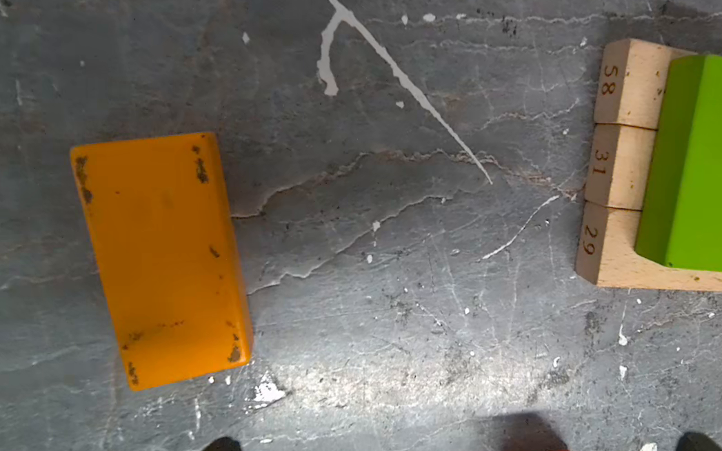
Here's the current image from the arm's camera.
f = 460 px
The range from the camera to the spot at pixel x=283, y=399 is 6.0 in.
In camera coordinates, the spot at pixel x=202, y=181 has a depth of 4.9 in.
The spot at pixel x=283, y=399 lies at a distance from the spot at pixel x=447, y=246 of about 2.6 in.
